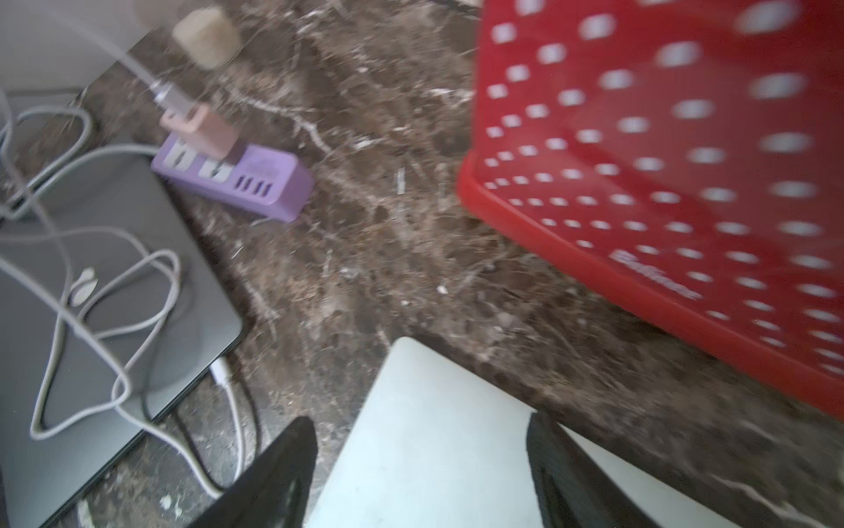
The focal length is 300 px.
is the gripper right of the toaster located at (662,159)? nope
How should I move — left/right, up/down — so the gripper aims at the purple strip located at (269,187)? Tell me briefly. Roughly 0.133 m left and 0.027 m up.
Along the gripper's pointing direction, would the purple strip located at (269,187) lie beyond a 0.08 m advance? yep
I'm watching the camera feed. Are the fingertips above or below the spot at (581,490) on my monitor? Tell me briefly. The fingertips appear above the spot at (581,490) in the shot.
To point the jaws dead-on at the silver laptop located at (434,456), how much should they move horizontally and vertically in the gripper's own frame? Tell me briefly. Move 0.008 m right and 0.097 m down.
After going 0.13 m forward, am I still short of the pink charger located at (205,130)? yep
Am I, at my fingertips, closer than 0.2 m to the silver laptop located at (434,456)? yep
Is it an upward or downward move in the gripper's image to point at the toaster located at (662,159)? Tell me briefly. That's a move up.
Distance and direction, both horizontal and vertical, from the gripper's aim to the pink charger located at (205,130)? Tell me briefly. Move 0.175 m left and 0.070 m up.
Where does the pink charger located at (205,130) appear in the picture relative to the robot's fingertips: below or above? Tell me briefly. The pink charger located at (205,130) appears above the robot's fingertips in the picture.
